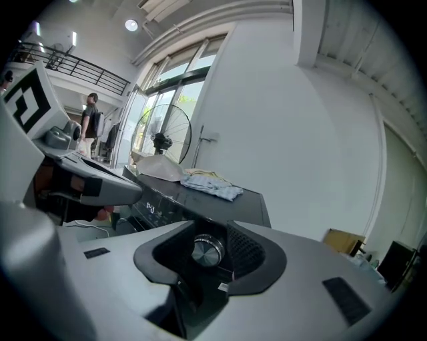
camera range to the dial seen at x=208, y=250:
6.0 inches
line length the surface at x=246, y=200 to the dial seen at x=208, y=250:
9.8 inches
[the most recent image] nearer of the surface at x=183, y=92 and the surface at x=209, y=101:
the surface at x=209, y=101
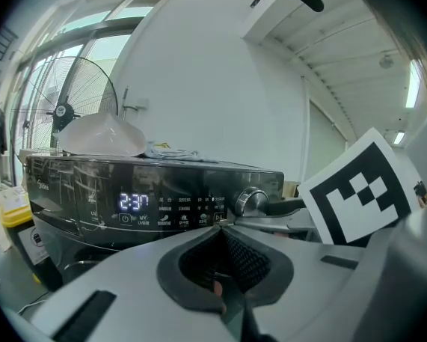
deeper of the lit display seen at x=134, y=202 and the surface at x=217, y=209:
the surface at x=217, y=209
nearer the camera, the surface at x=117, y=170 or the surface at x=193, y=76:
the surface at x=117, y=170
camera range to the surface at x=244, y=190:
7.2 inches
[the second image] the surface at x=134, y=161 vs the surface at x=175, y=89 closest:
the surface at x=134, y=161
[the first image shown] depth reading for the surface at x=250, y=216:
9.1 inches
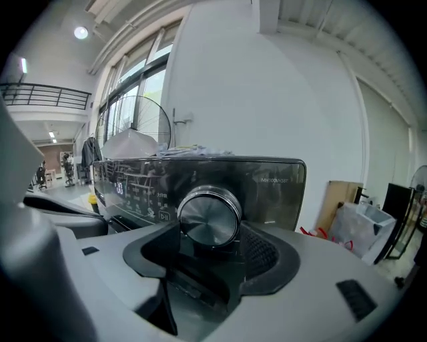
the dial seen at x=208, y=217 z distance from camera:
3.5 inches
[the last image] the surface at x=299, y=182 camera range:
3.4 inches
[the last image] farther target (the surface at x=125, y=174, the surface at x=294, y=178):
the surface at x=125, y=174
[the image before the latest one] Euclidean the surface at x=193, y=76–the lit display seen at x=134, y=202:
41.4 inches
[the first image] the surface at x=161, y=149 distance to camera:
39.1 inches
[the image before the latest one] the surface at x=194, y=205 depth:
6.1 inches
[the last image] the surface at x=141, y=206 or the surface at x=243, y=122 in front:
the surface at x=141, y=206
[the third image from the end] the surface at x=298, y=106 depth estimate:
26.4 inches
